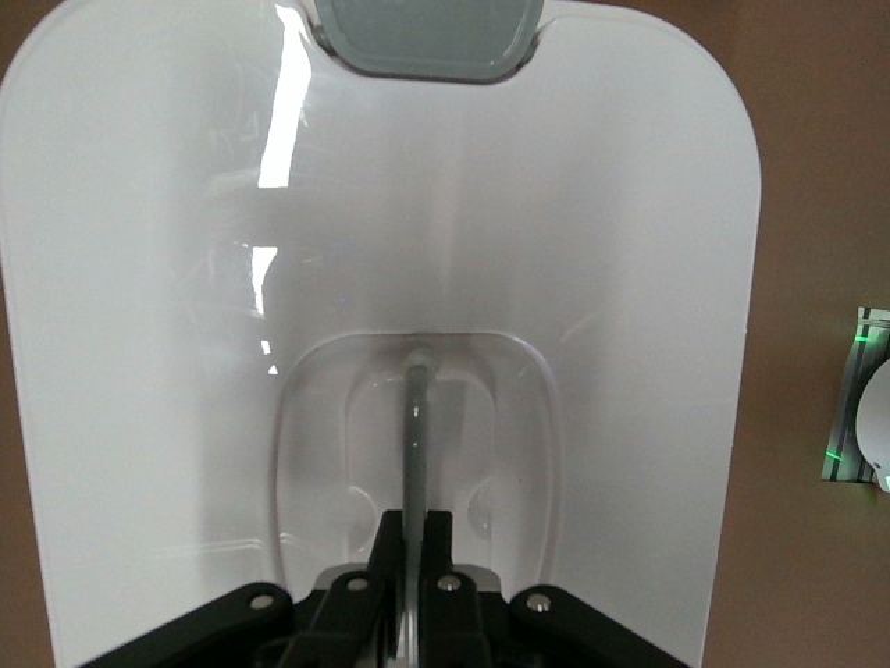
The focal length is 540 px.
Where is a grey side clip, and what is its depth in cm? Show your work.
Pixel: (447, 41)
Edges: (327, 41), (531, 41)
Apparent span = 531 - 327 = 204 px
True span ≈ 6.1 cm
Depth = focal length * true span / apparent span = 540 * 6.1 / 204 = 16.1 cm
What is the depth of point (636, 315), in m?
0.188
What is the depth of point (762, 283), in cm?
52.8
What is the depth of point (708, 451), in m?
0.198
